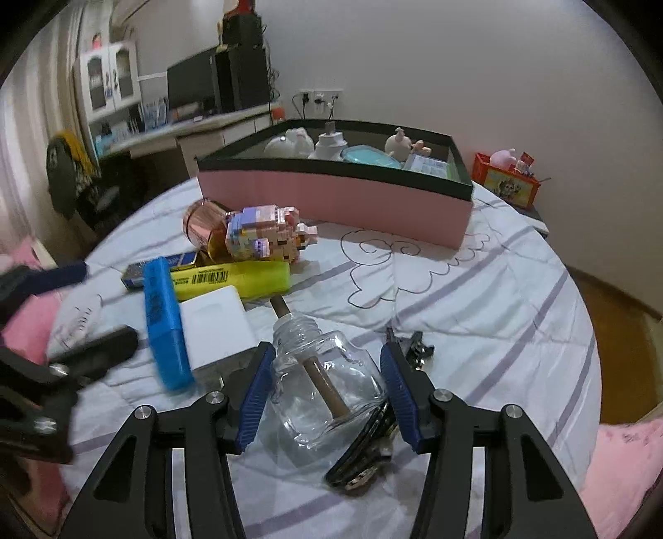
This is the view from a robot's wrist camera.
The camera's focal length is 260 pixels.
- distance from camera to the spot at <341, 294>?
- 6.5 in
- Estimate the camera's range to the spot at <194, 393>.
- 4.5 in
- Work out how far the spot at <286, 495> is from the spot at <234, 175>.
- 10.2 in
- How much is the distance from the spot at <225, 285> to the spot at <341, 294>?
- 3.0 in
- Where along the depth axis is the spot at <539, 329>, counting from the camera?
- 5.1 in
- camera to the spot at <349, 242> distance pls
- 8.0 in
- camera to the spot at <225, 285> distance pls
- 6.2 in
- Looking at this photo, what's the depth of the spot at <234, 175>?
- 9.0 in
